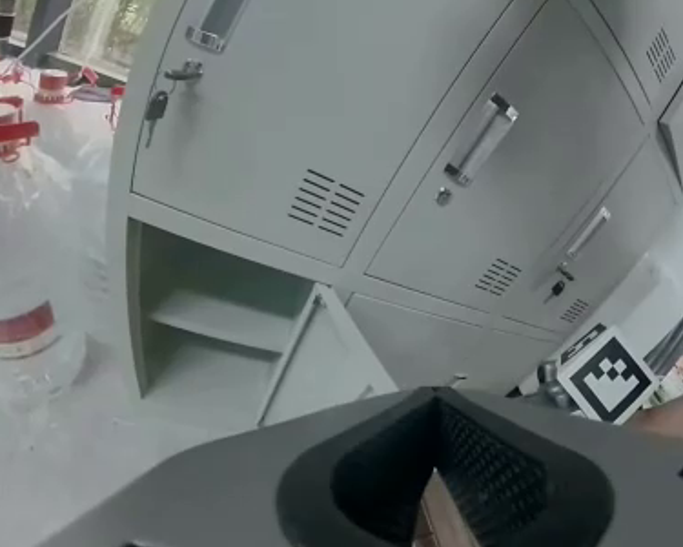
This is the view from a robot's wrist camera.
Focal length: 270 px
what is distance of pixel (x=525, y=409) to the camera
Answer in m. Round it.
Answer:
0.08 m
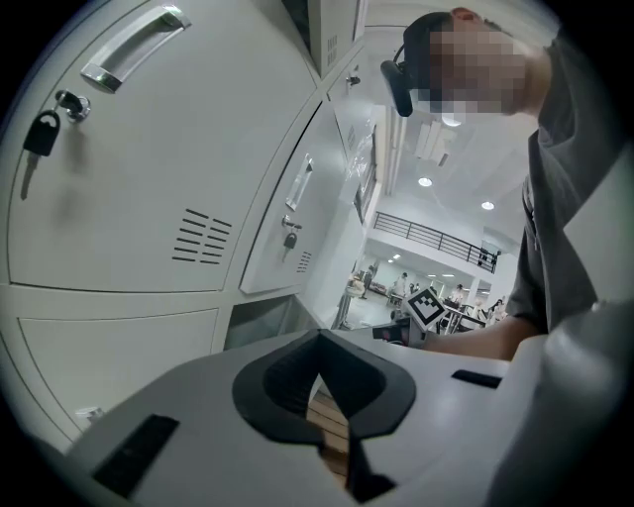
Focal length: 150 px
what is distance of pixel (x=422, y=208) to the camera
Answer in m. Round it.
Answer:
5.28 m
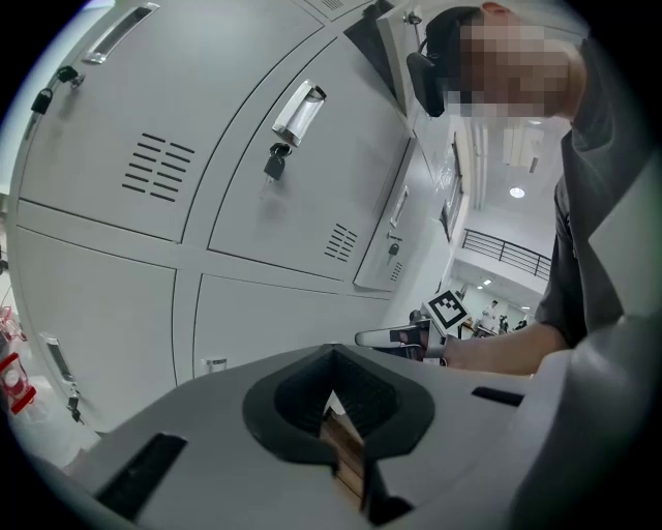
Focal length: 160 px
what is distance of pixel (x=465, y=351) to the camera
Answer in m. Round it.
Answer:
0.19 m
